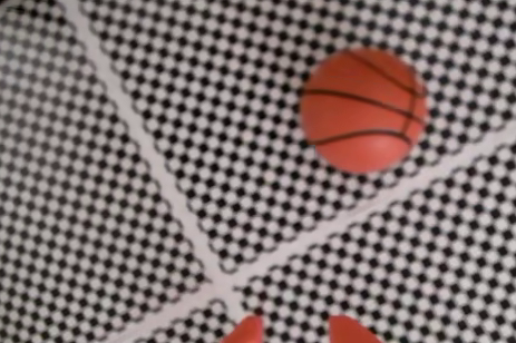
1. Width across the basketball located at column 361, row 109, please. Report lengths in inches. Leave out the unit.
2.3
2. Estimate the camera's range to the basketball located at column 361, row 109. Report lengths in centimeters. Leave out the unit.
16.9
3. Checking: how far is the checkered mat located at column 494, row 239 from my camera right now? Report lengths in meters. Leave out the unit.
0.229
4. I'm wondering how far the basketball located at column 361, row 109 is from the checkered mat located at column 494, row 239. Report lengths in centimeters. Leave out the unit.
12.8
